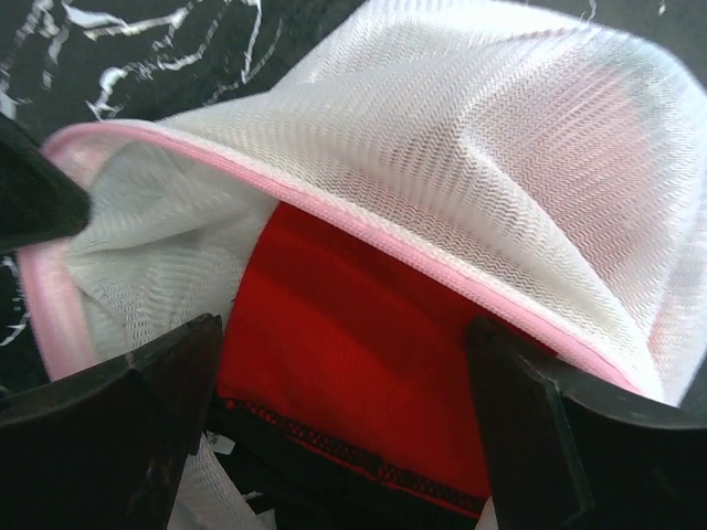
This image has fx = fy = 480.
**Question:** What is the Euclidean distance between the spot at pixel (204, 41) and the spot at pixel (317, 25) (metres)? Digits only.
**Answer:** 0.04

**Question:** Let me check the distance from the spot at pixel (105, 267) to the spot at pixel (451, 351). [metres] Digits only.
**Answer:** 0.11

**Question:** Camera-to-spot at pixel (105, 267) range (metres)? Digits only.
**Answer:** 0.14

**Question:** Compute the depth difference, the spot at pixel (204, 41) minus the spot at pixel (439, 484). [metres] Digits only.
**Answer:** 0.03

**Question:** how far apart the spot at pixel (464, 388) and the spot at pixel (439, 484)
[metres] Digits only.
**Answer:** 0.03

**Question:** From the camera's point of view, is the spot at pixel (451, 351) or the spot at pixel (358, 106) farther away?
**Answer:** spot at pixel (451, 351)

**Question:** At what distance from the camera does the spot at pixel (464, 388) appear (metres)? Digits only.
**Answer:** 0.14

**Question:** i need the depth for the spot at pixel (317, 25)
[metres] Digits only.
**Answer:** 0.17

